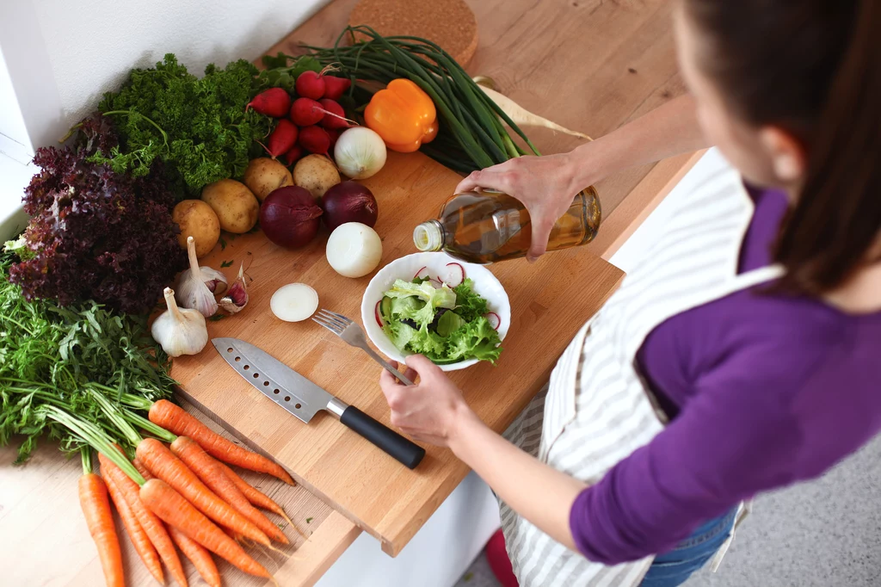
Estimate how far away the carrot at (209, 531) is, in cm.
91.1
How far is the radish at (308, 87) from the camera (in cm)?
127.4
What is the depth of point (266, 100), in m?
1.230
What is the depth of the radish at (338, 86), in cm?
130.8
